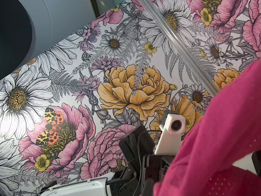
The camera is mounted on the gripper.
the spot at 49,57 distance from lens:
81.0 centimeters
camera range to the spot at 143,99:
77.9 centimeters
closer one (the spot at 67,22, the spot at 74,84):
the spot at 74,84
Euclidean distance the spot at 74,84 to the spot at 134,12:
45.6 centimeters
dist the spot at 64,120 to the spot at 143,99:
35.6 centimeters
